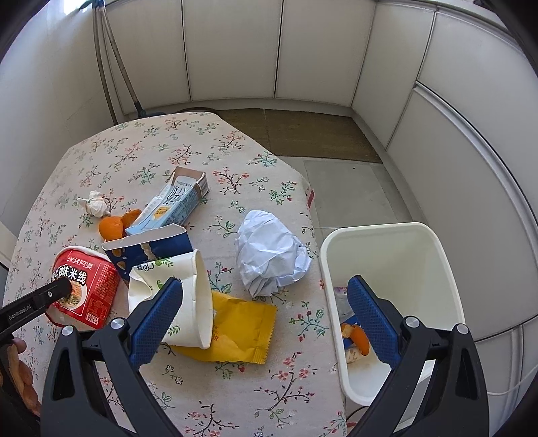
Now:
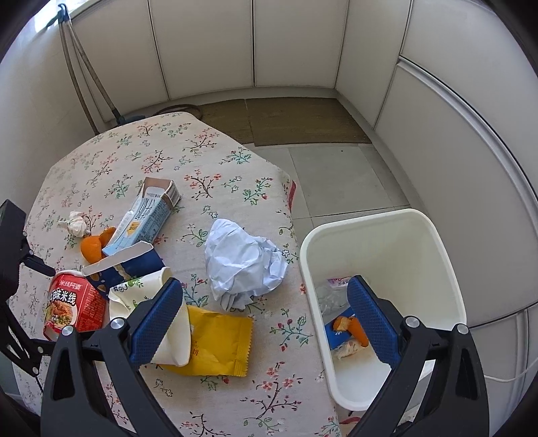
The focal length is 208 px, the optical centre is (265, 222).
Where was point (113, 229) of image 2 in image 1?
[138, 211]
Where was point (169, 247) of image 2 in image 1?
[195, 235]
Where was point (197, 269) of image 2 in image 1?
[222, 258]
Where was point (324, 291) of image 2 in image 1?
hidden
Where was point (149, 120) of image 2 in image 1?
[177, 115]
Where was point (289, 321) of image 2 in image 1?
[308, 313]
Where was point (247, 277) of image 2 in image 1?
[281, 262]
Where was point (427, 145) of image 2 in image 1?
[436, 168]
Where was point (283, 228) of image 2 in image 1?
[305, 228]
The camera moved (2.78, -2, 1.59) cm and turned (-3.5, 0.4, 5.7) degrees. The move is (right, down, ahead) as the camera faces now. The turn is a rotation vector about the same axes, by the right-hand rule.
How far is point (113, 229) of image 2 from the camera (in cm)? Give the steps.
Match in image 1: (138, 211)
Lens distortion: too large to triangulate
Depth by eye ~ 20.9 cm
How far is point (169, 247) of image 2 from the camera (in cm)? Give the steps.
Match in image 1: (195, 235)
Lens distortion: too large to triangulate
Depth by eye ~ 22.6 cm
